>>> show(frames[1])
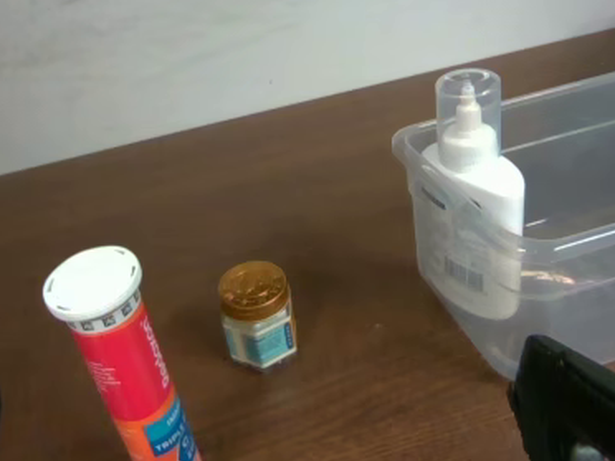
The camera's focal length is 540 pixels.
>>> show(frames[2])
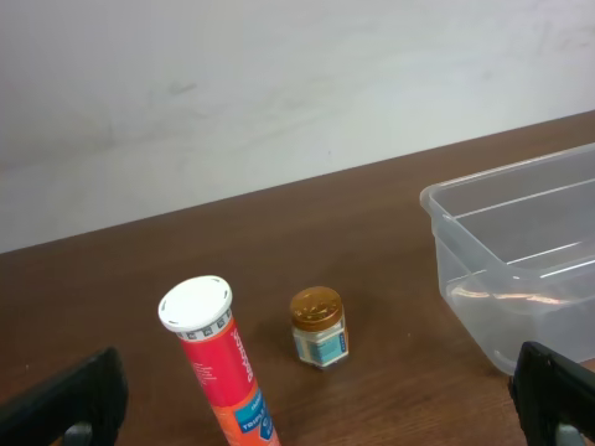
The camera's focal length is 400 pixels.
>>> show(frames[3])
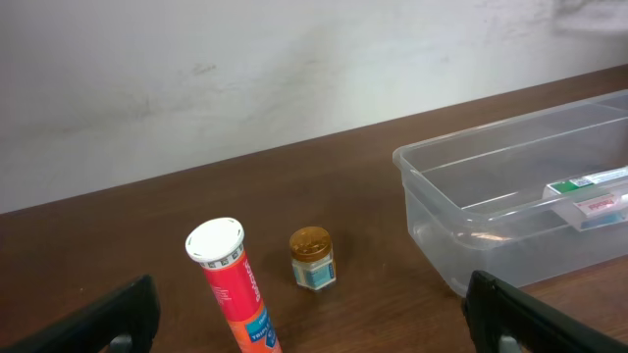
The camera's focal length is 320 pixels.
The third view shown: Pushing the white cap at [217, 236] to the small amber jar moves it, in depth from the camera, farther
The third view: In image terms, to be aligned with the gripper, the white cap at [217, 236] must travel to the right.
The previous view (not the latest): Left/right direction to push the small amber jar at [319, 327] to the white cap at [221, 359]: left.
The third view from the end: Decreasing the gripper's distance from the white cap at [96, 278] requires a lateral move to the left.
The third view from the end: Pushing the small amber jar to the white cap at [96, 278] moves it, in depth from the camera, closer
